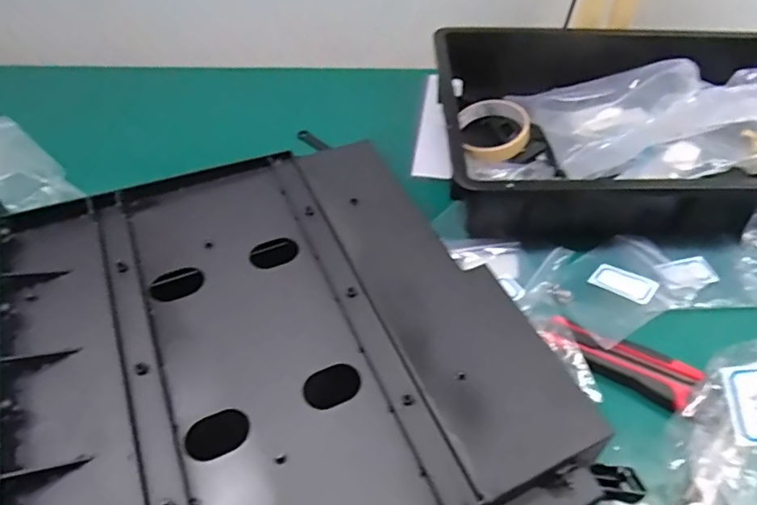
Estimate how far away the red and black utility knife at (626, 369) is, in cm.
43.6
